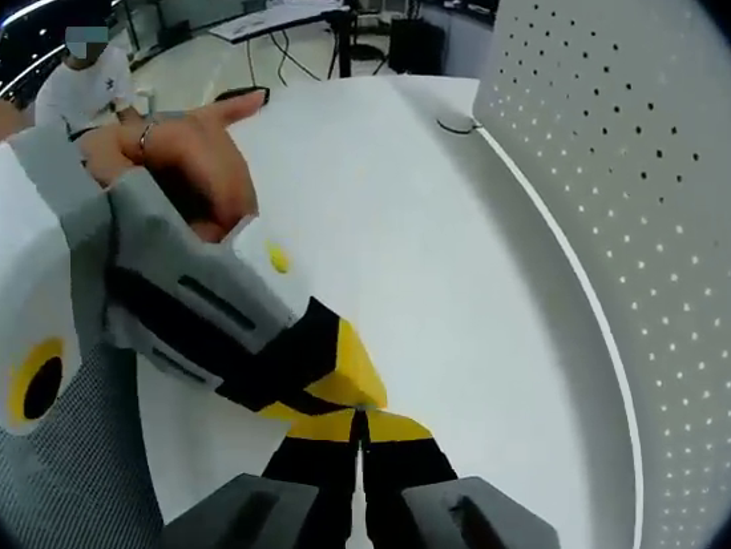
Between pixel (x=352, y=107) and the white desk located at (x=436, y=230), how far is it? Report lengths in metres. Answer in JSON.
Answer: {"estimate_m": 0.239}
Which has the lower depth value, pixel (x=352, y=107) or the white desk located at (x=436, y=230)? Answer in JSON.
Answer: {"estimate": "white desk located at (x=436, y=230)"}
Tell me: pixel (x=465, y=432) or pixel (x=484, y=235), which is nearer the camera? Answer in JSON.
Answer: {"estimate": "pixel (x=465, y=432)"}
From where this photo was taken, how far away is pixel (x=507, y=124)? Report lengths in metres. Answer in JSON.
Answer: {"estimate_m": 0.273}
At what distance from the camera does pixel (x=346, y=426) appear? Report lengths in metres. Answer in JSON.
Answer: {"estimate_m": 0.091}
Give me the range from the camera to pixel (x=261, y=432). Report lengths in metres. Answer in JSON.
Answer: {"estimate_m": 0.159}
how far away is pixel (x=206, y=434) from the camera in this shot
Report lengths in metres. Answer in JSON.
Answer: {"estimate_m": 0.154}
